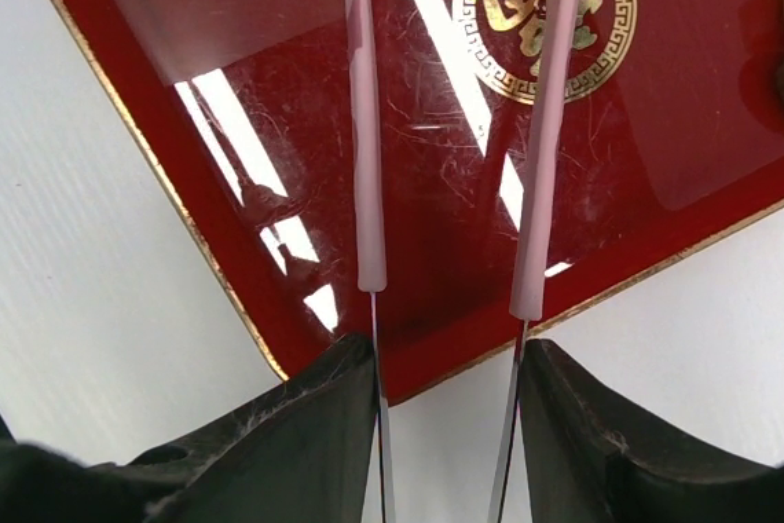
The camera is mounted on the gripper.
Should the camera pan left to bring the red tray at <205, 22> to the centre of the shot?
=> yes
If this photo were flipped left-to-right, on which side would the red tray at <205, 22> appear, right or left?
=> right
